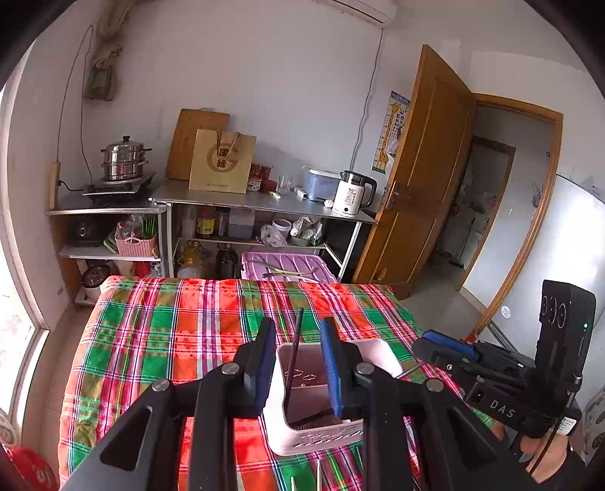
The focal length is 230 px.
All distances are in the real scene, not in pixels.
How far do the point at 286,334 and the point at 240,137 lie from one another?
998 mm

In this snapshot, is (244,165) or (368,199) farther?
(368,199)

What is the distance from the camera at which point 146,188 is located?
1039 millimetres

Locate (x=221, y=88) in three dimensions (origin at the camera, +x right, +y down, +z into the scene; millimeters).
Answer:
(-473, -1052, 1033)

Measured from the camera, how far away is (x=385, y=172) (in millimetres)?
1659

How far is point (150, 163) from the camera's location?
1.115 metres

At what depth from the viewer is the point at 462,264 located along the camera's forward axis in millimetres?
3308

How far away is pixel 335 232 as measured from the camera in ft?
5.204

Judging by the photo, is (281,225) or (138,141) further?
(281,225)

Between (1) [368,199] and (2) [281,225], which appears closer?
(1) [368,199]

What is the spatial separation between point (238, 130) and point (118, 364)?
1371 mm

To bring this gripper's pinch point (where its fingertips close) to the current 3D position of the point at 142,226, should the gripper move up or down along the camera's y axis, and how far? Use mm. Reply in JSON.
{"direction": "up", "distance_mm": 221}

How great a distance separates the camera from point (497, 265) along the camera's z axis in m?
2.009

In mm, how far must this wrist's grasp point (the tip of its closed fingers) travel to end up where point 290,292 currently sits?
430

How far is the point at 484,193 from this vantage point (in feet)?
9.002

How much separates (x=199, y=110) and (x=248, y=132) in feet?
1.135

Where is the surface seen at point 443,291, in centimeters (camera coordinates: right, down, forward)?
(173.4, 32.6, 242.3)

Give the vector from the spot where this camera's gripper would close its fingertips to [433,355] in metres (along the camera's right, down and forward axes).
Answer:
(0.109, 0.039, 0.026)

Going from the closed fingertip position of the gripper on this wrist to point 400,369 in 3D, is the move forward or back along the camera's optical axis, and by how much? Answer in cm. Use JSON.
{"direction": "forward", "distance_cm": 11.9}

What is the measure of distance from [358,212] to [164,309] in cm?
118.1

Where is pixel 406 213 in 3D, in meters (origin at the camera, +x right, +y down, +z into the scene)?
(0.699, -0.336, 1.395)

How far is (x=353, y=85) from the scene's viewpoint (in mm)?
1221

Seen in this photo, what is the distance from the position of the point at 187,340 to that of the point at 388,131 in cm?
183.0

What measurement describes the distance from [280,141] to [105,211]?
109.4cm

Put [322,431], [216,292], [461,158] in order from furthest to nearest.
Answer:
1. [461,158]
2. [216,292]
3. [322,431]

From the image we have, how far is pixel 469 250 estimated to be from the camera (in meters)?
3.182

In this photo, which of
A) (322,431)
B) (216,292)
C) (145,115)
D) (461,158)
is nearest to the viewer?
(322,431)
